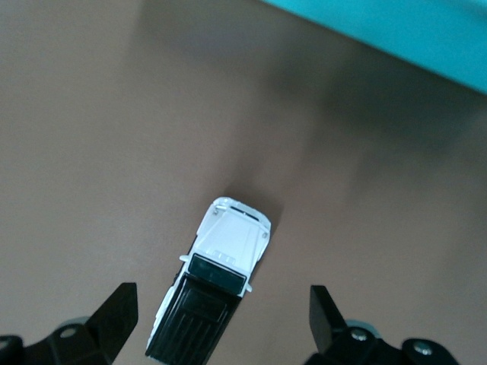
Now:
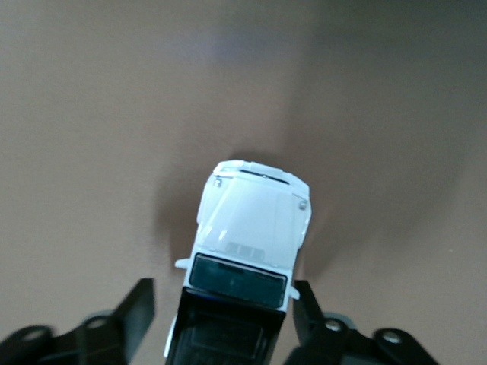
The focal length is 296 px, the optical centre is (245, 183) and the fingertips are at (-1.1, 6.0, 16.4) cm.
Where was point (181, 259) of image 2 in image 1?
[183, 255]
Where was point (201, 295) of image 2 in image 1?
[194, 279]
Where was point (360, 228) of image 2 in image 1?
[298, 254]
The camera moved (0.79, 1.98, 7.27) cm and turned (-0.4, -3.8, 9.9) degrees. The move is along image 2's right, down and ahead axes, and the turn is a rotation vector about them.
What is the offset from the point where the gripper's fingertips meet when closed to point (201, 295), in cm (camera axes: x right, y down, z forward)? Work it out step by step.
In image 1: (194, 279)
Lens distortion: small
Without the rotation = (194, 279) rotated by (0.4, 3.8, -9.9) degrees = (231, 282)
Parallax in x = 231 − 201 = 30 px
Pixels from centre = 231 − 245 = -14 px
Depth = (focal length × move right − pixels from centre × move ahead) ÷ parallax = (296 × 0.79 − (-14) × 7.27) ÷ 30 = (233.84 − (-101.78)) ÷ 30 = 335.62 ÷ 30 = 11.2 cm
Right of the camera = (x − centre x) × depth ÷ focal length = (201 − 245) × 11.2 ÷ 296 = -1.7 cm
Down from the camera = (y − centre y) × depth ÷ focal length = (295 − 183) × 11.2 ÷ 296 = 4.2 cm
From the fingertips = (right, down, depth) − fingertips = (-1.7, 4.2, 11.2) − (-1.1, 6.0, 16.4) = (-0.6, -1.8, -5.2) cm
Between the fingers? no
